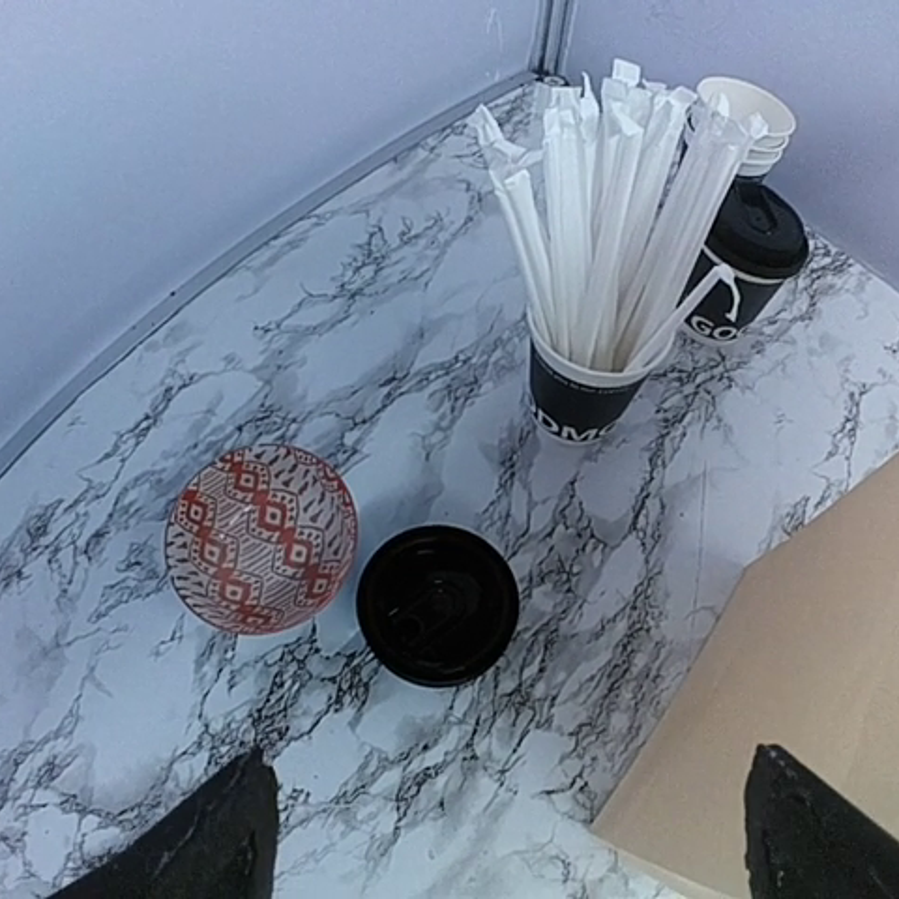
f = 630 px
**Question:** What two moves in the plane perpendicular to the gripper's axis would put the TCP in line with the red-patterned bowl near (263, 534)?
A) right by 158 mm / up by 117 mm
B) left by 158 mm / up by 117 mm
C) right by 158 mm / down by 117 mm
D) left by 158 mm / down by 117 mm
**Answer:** D) left by 158 mm / down by 117 mm

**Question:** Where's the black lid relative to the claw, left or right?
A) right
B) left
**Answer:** B) left

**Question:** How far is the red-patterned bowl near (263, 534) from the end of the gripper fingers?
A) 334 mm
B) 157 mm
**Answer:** A) 334 mm

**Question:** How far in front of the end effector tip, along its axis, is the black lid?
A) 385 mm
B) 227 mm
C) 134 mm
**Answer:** B) 227 mm

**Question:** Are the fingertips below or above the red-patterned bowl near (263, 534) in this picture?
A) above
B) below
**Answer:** B) below

